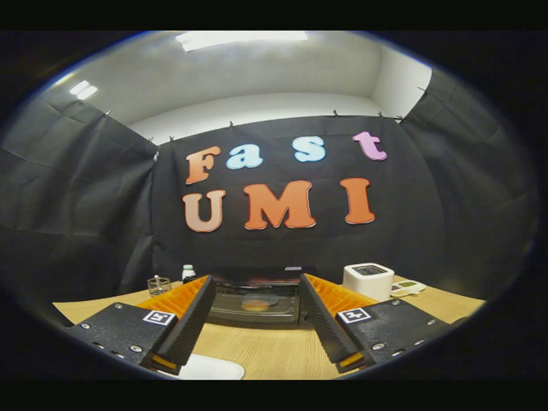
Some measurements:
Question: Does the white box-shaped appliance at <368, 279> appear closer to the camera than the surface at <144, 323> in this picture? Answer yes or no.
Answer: no

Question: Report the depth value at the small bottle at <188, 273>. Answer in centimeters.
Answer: Roughly 58.5 centimeters.

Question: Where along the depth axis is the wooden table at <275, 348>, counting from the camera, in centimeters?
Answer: About 29.7 centimeters from the camera.

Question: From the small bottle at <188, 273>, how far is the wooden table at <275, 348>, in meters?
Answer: About 0.441 meters apart.

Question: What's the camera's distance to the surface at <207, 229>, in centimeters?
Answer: Roughly 100.8 centimeters from the viewpoint.

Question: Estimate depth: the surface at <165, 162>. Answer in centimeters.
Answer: Estimated at 114.7 centimeters.

